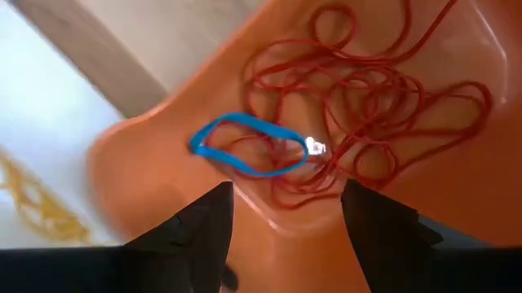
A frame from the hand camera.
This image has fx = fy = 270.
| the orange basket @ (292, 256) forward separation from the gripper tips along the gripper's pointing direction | 4.3 cm |
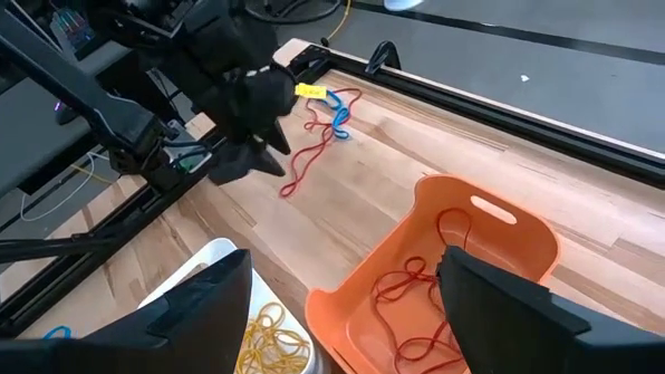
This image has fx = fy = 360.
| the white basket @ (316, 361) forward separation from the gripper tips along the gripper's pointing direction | 15.3 cm |
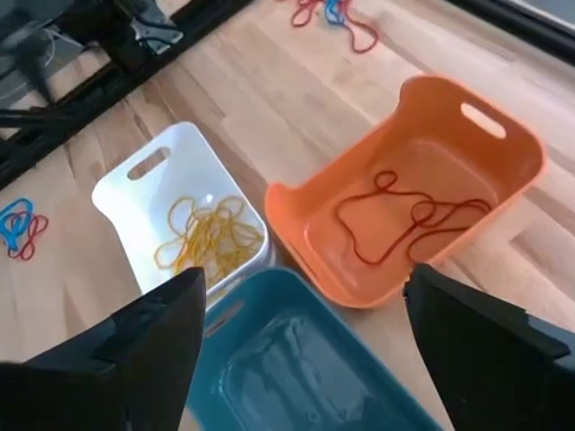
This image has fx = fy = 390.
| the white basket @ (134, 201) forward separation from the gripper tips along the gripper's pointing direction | 34.5 cm |
